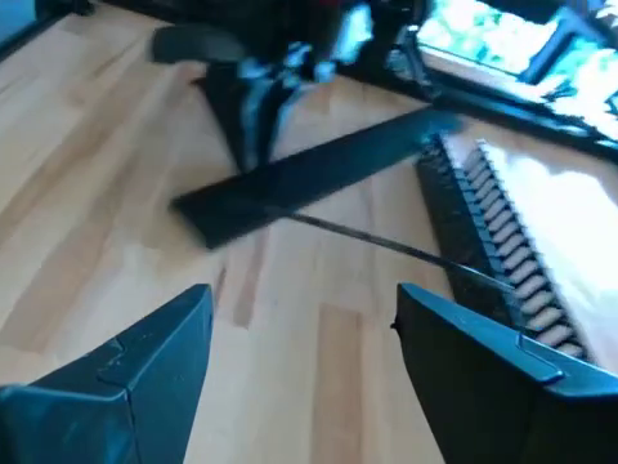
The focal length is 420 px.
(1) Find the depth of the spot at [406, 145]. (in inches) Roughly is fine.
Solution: I'd say 19 in.
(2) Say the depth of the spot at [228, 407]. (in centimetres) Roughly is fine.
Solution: Roughly 22 cm from the viewpoint.
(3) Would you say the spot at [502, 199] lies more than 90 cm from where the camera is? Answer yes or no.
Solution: No
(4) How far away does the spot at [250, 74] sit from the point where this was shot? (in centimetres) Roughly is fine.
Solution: Roughly 28 cm from the viewpoint.
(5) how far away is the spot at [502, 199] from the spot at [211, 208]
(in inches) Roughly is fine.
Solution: 10 in
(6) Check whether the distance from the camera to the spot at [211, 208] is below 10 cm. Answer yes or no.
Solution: No
